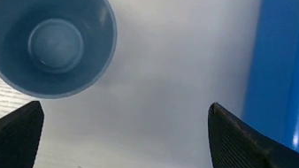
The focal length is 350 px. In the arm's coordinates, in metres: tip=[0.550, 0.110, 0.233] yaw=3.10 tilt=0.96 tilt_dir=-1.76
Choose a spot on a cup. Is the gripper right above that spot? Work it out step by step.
Cup: pixel (49, 42)
Where the gripper would land: (88, 98)
Error right in the picture ≈ -0.040 m
Error up in the picture ≈ 0.054 m
Picture right, in the arm's axes = (cos(yaw), sin(yaw)) = (cos(3.10), sin(3.10)) = (-0.999, 0.042)
Picture up, in the arm's axes = (-sin(yaw), cos(yaw)) = (-0.042, -0.999)
Move = error right × picture right + error up × picture up = -0.040 × (-0.999, 0.042) + 0.054 × (-0.042, -0.999) = (0.038, -0.056) m
New position = tip + move = (0.550, 0.110) + (0.038, -0.056) = (0.588, 0.054) m
Length of the move = √(0.038² + (-0.056)²) = 0.068 m
Lined up (within 0.02 m)? 0.068 ≥ 0.02, so no
